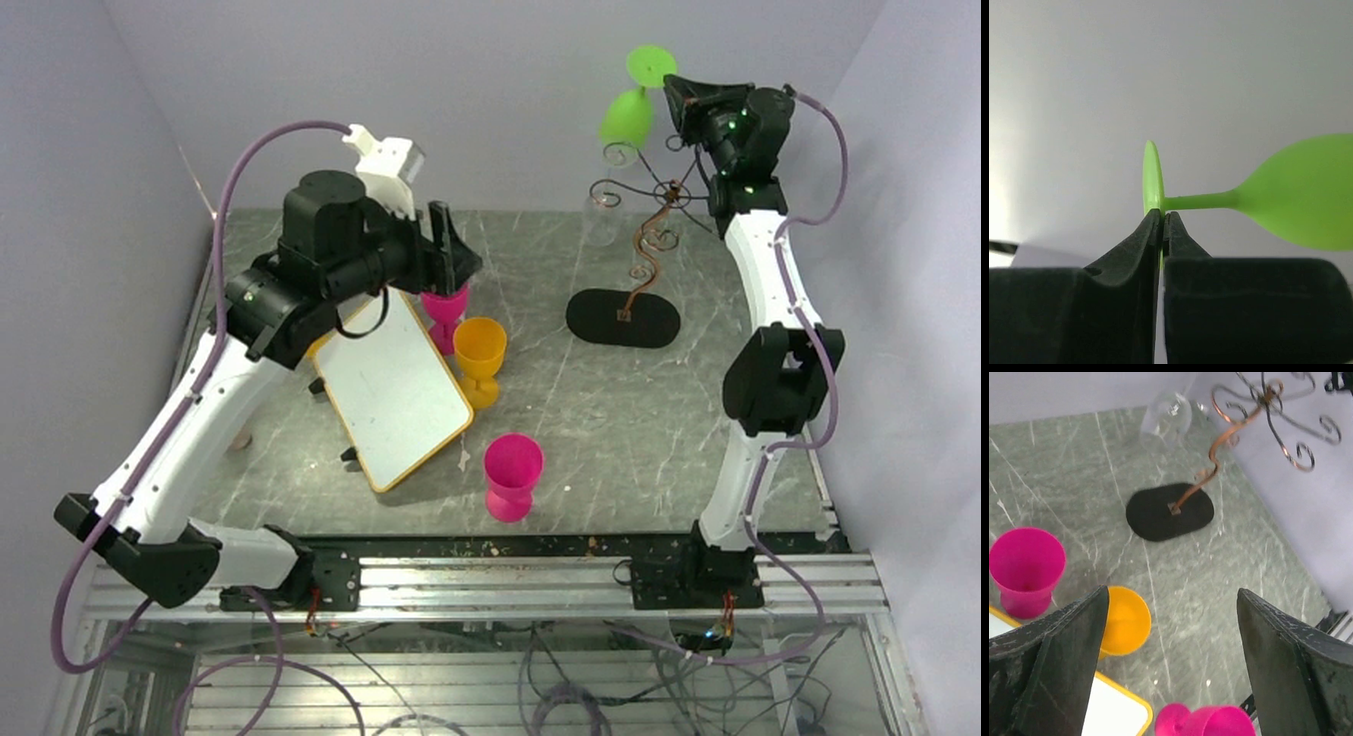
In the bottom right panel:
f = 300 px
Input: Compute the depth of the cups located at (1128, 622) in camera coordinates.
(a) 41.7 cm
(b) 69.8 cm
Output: (a)
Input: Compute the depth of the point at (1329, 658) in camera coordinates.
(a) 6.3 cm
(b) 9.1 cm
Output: (a)
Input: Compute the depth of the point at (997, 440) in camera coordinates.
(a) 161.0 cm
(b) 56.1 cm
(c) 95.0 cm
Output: (b)
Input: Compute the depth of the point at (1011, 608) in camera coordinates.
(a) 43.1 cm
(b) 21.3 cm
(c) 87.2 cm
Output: (a)
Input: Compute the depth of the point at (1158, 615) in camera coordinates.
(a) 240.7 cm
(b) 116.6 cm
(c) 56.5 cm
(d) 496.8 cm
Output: (c)
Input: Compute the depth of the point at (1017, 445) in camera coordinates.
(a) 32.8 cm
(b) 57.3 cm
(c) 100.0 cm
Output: (b)
